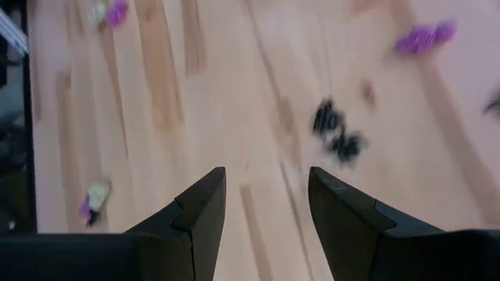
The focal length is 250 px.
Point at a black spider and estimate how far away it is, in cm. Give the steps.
Position in the image: (329, 119)
Opposite edges: (312, 130), (336, 110)
Size in pixels = √((336 − 312)² + (130 − 110)²) = 31 px
True size ≈ 2.5 cm
Depth = focal length × true size / size in pixels = 250 × 2.5 / 31 = 20.2 cm
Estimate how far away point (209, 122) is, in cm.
25.3
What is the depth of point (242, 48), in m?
0.247
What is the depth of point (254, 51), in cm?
24.2
